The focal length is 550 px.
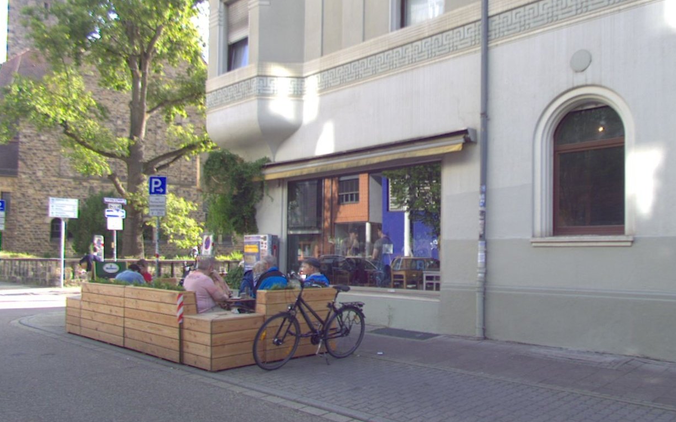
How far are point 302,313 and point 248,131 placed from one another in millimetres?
6350

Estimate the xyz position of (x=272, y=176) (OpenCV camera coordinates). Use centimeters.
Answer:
(-141, -72, 1240)

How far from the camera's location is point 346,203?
56.7ft

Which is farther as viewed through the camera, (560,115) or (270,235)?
(270,235)

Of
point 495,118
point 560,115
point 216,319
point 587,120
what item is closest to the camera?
point 216,319

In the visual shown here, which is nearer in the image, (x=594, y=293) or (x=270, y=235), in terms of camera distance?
(x=594, y=293)

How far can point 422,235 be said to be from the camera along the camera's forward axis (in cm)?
2049

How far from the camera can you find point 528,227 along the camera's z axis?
26.7 feet

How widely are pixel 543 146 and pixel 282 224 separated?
20.7ft

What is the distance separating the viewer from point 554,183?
814 cm

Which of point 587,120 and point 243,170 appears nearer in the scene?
point 587,120

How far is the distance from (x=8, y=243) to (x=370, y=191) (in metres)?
34.6

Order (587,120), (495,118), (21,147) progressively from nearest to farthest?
1. (495,118)
2. (587,120)
3. (21,147)

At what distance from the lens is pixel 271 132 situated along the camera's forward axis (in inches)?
486

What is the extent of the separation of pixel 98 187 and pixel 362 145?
3557 cm

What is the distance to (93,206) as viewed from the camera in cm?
3923

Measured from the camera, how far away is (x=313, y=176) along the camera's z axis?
39.0 ft

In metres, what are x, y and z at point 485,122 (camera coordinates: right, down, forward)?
(2.35, -1.37, 8.68)

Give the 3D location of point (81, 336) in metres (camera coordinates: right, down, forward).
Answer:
(-4.30, 2.08, 9.70)

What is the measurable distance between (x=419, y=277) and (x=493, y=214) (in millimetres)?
2152

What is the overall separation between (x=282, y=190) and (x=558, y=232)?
6.42 metres

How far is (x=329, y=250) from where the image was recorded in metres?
11.9

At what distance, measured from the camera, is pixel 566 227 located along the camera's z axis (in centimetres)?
806
